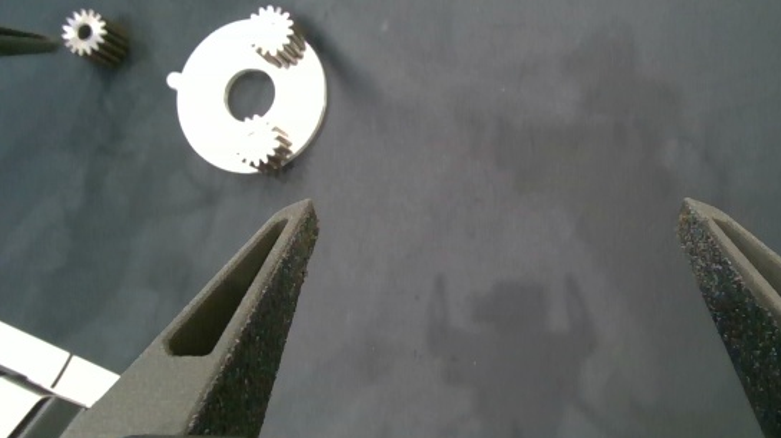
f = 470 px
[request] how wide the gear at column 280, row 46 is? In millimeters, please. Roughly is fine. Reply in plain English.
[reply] To fit around the gear at column 280, row 46, the fingers should spread 38 mm.
